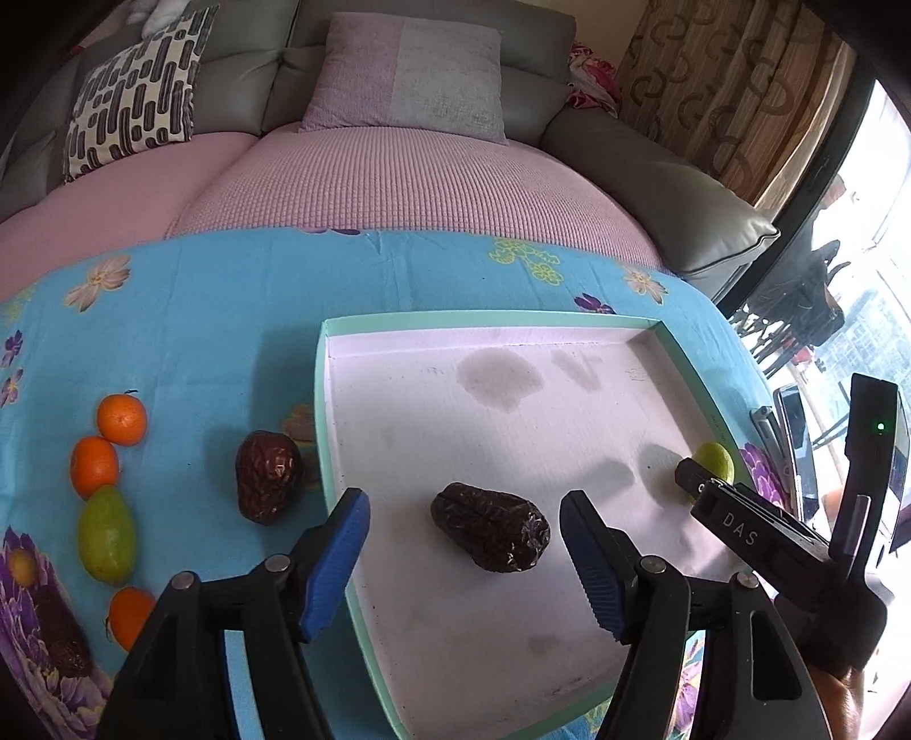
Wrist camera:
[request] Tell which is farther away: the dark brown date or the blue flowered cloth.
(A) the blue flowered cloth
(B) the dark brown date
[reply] (A)
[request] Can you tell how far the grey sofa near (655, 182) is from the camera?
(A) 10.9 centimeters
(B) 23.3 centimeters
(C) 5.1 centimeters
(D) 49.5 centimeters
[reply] (D)
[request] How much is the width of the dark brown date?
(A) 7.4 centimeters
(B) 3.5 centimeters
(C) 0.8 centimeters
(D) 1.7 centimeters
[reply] (B)
